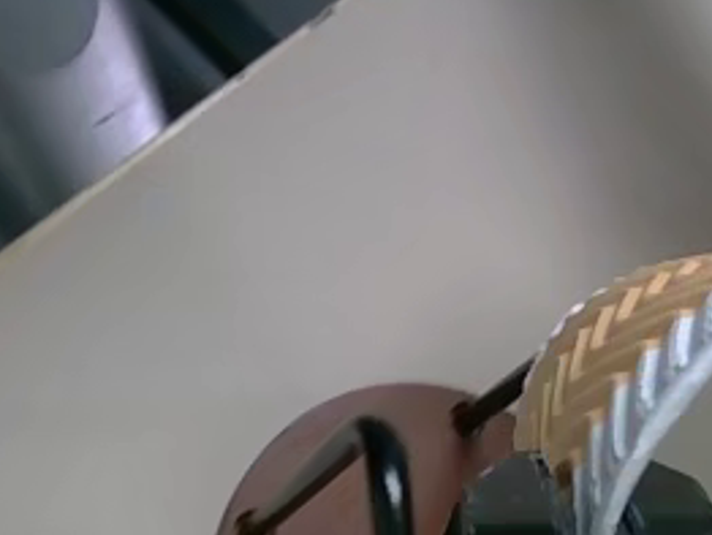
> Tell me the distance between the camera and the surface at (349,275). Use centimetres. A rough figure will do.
29 cm
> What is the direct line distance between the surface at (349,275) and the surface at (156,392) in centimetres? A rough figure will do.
6 cm
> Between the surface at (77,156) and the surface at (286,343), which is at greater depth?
the surface at (77,156)
